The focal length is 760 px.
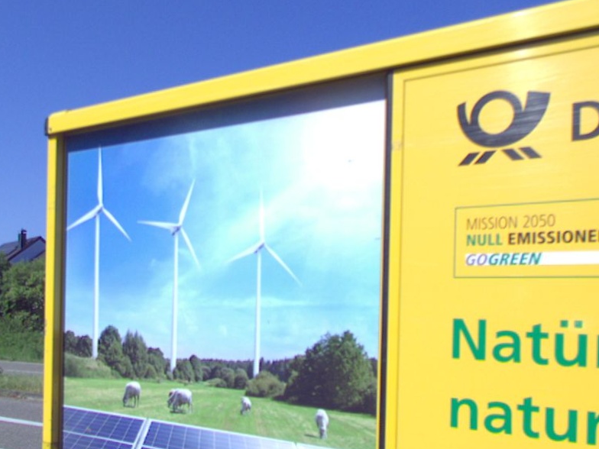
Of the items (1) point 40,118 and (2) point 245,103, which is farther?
(1) point 40,118

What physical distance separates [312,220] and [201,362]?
641 mm

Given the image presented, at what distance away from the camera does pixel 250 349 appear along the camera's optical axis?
2533mm

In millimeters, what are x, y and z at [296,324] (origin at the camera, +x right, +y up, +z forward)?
(-16, -315, 2471)

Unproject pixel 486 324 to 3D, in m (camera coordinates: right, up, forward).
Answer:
(0.48, -0.26, 2.14)

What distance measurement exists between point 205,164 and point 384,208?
69cm

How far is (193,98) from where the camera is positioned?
8.76ft

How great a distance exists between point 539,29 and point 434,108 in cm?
31

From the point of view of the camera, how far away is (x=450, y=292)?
87.2 inches

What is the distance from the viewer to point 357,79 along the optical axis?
7.85ft

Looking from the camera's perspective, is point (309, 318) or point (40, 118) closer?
point (309, 318)

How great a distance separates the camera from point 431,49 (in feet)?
7.38

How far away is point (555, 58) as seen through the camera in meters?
2.10

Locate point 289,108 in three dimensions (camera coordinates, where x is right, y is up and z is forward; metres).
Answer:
(-0.05, 0.36, 2.56)

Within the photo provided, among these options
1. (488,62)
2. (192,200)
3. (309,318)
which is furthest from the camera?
(192,200)

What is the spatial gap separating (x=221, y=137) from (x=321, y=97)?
17.2 inches

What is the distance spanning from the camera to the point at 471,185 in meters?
2.21

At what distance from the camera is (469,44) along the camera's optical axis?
221 centimetres

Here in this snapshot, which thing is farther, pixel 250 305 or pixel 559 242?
pixel 250 305

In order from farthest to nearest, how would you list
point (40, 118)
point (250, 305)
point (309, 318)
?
1. point (40, 118)
2. point (250, 305)
3. point (309, 318)

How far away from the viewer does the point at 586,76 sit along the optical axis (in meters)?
2.08

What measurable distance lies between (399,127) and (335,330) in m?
0.60

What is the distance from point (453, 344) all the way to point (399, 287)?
22cm
